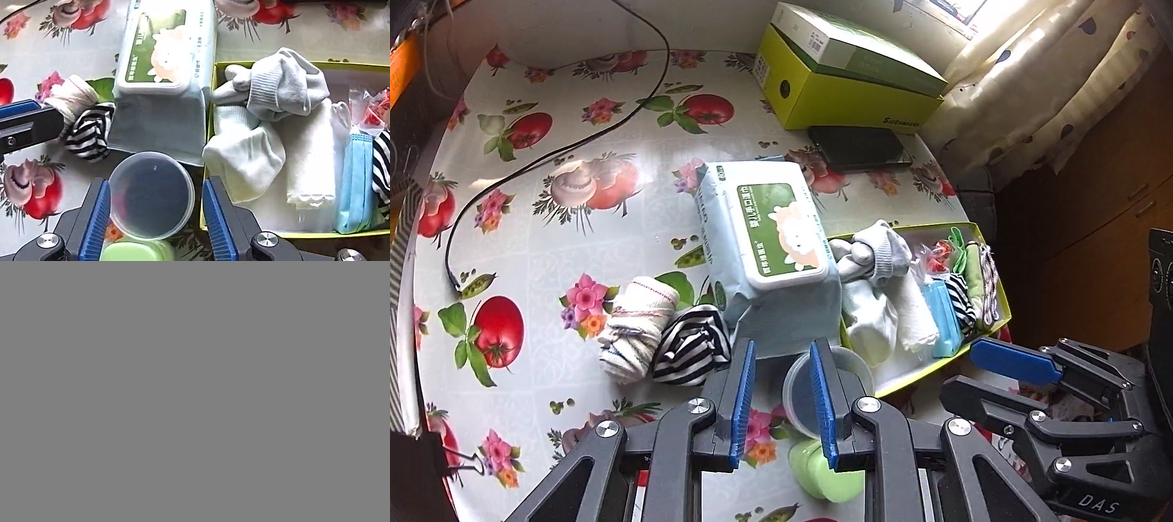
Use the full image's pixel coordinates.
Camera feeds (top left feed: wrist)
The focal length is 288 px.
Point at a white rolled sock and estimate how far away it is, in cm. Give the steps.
Position in the image: (75, 99)
Edges: (52, 86), (80, 115)
Size in the image = sqrt((80 - 52)^2 + (115 - 86)^2) = 40 px
Actual size ≈ 4.5 cm
Depth = focal length * actual size / size in the image = 288 * 4.5 / 40 = 32.4 cm
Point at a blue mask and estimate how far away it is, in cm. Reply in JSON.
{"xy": [354, 181], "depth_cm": 18.8}
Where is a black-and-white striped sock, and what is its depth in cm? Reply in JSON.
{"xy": [89, 137], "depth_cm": 28.8}
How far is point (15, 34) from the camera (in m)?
0.429
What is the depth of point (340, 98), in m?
0.243
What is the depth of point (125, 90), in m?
0.248
